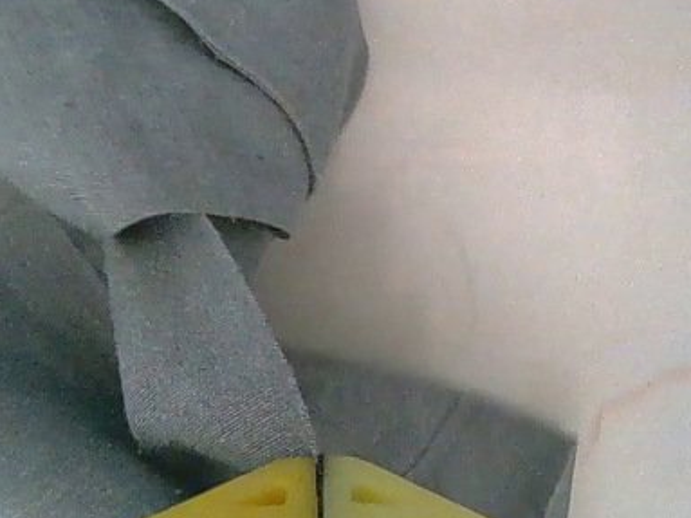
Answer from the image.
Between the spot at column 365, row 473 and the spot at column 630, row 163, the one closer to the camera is the spot at column 365, row 473.
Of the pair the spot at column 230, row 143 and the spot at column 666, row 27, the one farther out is the spot at column 666, row 27.
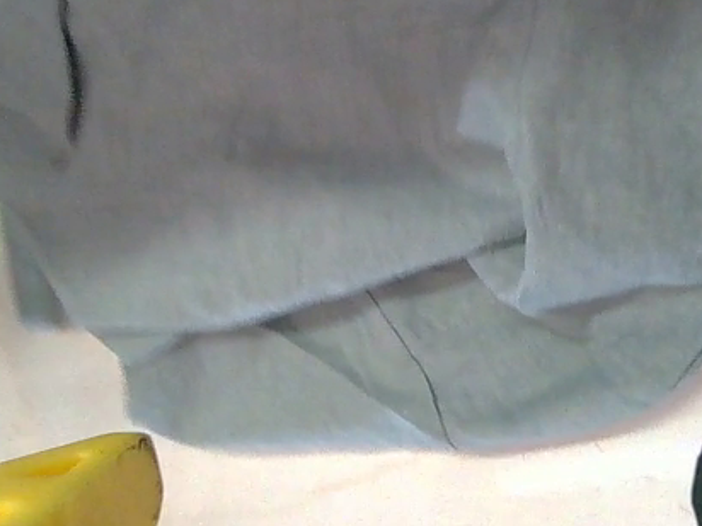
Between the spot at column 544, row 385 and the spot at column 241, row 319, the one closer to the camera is the spot at column 544, row 385.
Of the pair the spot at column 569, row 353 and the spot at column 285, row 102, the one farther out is the spot at column 285, row 102.
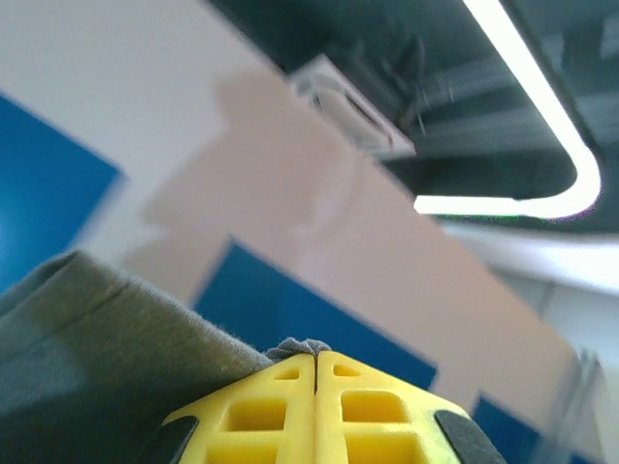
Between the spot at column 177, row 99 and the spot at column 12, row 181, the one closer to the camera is the spot at column 12, row 181.
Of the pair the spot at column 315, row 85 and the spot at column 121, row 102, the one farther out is the spot at column 315, row 85.
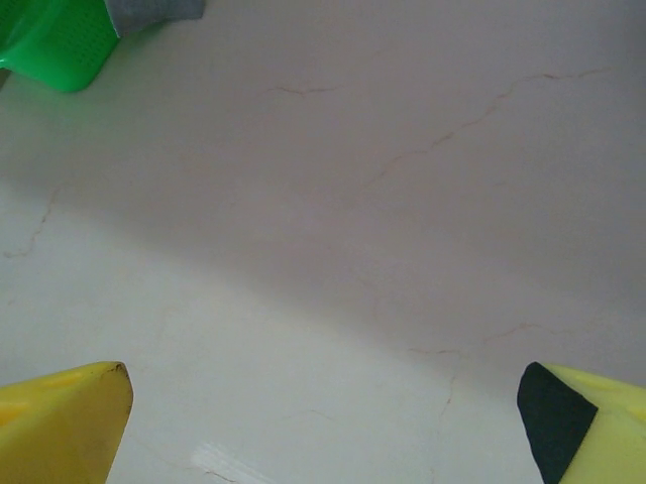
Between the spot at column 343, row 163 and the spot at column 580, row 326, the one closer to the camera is the spot at column 580, row 326.
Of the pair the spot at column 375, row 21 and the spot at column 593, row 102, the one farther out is the spot at column 375, row 21.
